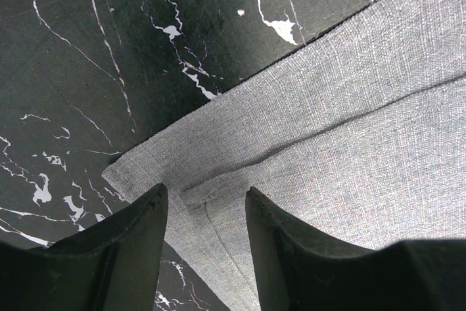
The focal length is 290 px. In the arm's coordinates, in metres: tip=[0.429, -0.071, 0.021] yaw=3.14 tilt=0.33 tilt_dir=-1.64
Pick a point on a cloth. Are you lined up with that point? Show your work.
Cloth: at (353, 130)
Going straight down, the gripper lands at: (205, 184)
Error right in the picture ≈ 0.072 m
Error up in the picture ≈ 0.032 m
Picture right, in the arm's axes = (cos(yaw), sin(yaw)) = (cos(3.14), sin(3.14)) = (-1.000, 0.002)
Picture up, in the arm's axes = (-sin(yaw), cos(yaw)) = (-0.002, -1.000)
Move = error right × picture right + error up × picture up = 0.072 × (-1.000, 0.002) + 0.032 × (-0.002, -1.000) = (-0.072, -0.032) m
Goal = tip + move = (0.429, -0.071) + (-0.072, -0.032) = (0.357, -0.103) m
Length of the move = √((-0.072)² + (-0.032)²) = 0.079 m
Lined up (within 0.02 m)? 0.079 ≥ 0.02, so no
